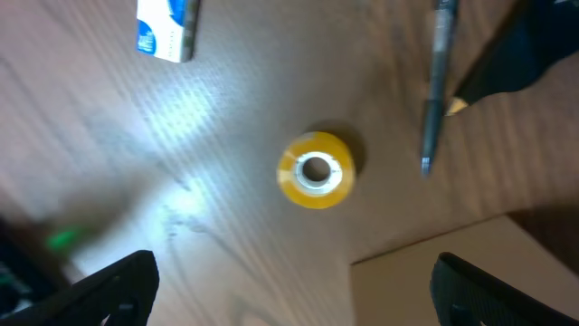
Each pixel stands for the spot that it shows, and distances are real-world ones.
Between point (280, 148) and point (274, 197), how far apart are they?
1.73 inches

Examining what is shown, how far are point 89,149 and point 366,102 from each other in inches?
9.10

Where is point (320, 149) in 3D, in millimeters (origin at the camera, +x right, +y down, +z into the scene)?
(20, -9, 207)

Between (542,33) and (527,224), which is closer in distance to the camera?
(542,33)

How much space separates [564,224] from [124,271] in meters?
0.299

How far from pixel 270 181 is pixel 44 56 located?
197 mm

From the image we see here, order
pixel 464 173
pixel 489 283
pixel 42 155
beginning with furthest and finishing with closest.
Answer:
1. pixel 42 155
2. pixel 464 173
3. pixel 489 283

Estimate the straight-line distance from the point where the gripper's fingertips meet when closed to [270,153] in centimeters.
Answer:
14.3

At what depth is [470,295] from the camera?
7.4 cm

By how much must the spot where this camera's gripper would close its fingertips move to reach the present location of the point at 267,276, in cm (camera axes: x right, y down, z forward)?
(-2.2, 7.3, 18.1)

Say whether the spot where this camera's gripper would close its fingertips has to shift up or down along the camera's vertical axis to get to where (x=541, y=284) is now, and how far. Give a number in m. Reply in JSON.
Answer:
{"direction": "down", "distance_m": 0.037}

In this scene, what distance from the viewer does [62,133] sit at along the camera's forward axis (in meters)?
0.244

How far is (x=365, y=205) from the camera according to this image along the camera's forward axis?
239mm

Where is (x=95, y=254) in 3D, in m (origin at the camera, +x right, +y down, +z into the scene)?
(-0.195, 0.090, 0.289)

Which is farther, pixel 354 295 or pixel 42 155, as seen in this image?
pixel 42 155

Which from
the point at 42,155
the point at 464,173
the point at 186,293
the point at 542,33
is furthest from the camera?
the point at 186,293

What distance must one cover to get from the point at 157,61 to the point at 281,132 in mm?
105

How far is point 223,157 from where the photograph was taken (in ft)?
0.777

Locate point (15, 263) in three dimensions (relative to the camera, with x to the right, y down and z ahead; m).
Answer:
(-0.273, 0.099, 0.289)

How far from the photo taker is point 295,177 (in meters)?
0.219

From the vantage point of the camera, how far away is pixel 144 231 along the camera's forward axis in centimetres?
27.2

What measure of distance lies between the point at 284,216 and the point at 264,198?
0.023 metres

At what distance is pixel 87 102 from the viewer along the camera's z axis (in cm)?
23.2

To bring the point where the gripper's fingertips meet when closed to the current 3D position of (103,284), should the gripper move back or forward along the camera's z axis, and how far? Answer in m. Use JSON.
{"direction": "back", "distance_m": 0.024}

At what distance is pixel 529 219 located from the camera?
229 mm

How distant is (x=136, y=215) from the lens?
0.875 ft

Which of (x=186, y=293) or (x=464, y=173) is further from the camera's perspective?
(x=186, y=293)
